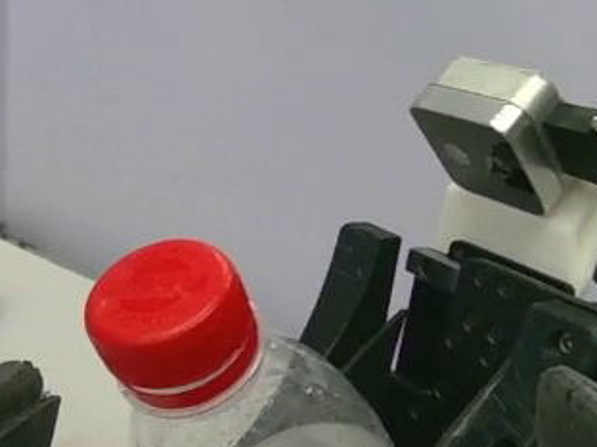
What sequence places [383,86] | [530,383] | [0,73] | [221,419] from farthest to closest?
[0,73]
[383,86]
[530,383]
[221,419]

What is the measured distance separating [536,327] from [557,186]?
0.051 m

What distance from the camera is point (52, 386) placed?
772 millimetres

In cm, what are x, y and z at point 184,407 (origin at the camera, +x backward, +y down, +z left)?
(-16.3, 3.7, 2.3)

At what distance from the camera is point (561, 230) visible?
0.250 m

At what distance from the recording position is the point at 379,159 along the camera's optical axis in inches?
32.18

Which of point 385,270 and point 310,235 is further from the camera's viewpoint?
point 310,235

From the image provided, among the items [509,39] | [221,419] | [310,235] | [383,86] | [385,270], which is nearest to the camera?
[221,419]

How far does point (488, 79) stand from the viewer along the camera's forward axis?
0.245 meters

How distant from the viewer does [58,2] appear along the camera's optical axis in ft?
3.022

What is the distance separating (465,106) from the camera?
0.791 ft

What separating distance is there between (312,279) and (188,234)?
6.17 inches

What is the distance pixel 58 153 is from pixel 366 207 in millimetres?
388

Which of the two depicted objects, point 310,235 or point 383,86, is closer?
point 383,86

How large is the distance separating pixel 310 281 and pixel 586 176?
659 millimetres

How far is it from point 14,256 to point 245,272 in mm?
274

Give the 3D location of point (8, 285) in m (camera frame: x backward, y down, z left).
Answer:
(-0.909, 0.069, 0.317)

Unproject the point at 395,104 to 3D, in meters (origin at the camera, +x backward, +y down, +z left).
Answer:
(-0.793, -0.112, -0.092)

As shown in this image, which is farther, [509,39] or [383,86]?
[383,86]

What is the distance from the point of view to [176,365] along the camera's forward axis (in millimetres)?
155

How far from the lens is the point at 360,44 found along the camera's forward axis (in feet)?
2.594

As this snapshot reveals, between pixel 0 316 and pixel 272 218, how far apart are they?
0.300 m

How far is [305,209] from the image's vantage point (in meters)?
0.870
